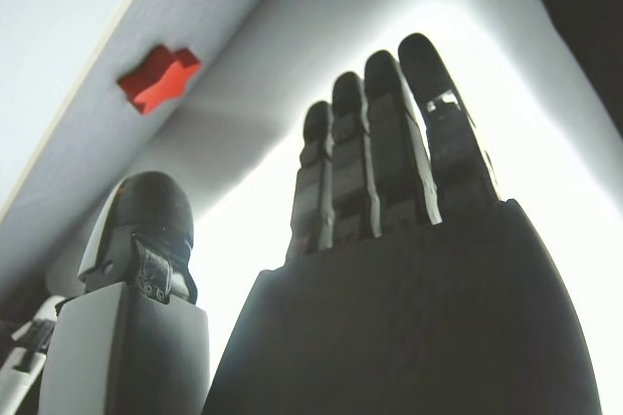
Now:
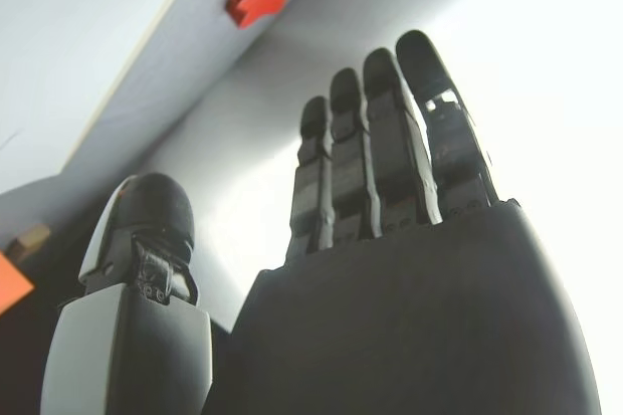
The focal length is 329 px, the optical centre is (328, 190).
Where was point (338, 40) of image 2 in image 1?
[245, 111]
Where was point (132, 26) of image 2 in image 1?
[29, 131]
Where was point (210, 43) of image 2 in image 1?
[121, 126]
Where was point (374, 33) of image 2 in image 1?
[275, 104]
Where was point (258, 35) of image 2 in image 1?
[174, 110]
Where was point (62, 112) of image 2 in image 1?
out of view
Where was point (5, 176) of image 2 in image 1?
out of view
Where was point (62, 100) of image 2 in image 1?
out of view
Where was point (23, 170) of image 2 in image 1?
out of view
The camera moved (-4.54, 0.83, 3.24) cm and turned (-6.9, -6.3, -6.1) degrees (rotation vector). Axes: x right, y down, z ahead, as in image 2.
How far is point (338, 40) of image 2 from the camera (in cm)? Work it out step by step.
Same point in image 1: (245, 111)
Lens distortion: small
Without the rotation = (245, 111) rotated by (6.9, 6.3, 6.1) degrees = (291, 63)
Parallax in x = 291 − 338 = -47 px
Pixels from centre = 291 − 328 = -37 px
Depth = (focal length × move right − pixels from centre × move ahead) / parallax = (329 × (-4.54) − (-37) × 3.24) / (-47) = (-1493.66 − (-119.88)) / (-47) = -1373.78 / (-47) = 29.2 cm
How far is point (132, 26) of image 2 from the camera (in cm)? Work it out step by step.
Same point in image 1: (29, 131)
Lens distortion: small
Without the rotation = (29, 131) rotated by (6.9, 6.3, 6.1) degrees = (90, 68)
Parallax in x = 90 − 132 = -42 px
Pixels from centre = 90 − 328 = -238 px
Depth = (focal length × move right − pixels from centre × move ahead) / parallax = (329 × (-4.54) − (-238) × 3.24) / (-42) = (-1493.66 − (-771.12)) / (-42) = -722.54 / (-42) = 17.2 cm
